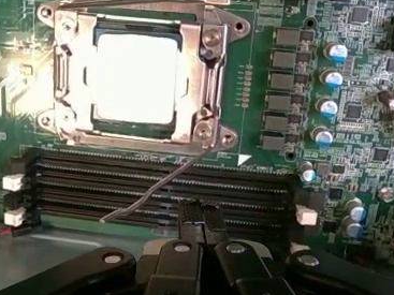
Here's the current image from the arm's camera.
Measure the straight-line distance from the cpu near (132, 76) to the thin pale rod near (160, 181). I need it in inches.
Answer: Roughly 2.0 in.
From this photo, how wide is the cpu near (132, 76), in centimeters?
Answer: Roughly 4.0 cm.
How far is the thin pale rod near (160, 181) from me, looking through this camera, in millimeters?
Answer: Roughly 199 mm.
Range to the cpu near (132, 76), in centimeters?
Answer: Roughly 20.1 cm.
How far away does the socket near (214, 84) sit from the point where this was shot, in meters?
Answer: Roughly 0.200 m.
